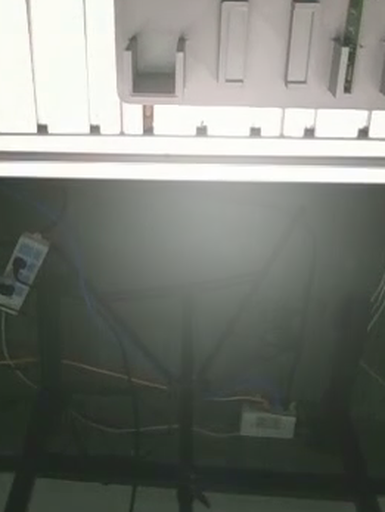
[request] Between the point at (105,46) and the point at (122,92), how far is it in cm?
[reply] distance from the point at (122,92) to the point at (105,46) is roughly 3 centimetres
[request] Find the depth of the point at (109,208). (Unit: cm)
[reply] The camera is separated from the point at (109,208) by 129 centimetres.
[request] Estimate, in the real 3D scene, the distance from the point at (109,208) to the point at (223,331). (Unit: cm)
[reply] Going straight from the point at (109,208) to the point at (223,331) covers 43 centimetres.
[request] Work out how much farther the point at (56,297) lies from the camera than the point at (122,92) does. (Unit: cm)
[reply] The point at (56,297) is farther from the camera than the point at (122,92) by 108 centimetres.
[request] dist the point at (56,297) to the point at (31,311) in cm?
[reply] A straight line from the point at (56,297) to the point at (31,311) would be 8 centimetres long.
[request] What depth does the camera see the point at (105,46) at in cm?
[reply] In this image, the depth of the point at (105,46) is roughly 34 centimetres.
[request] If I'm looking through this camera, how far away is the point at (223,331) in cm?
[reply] The distance between the lens and the point at (223,331) is 147 centimetres.
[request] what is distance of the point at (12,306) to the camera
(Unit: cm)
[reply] By my estimate, the point at (12,306) is 142 centimetres from the camera.
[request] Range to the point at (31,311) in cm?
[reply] The z-distance from the camera to the point at (31,311) is 144 centimetres.
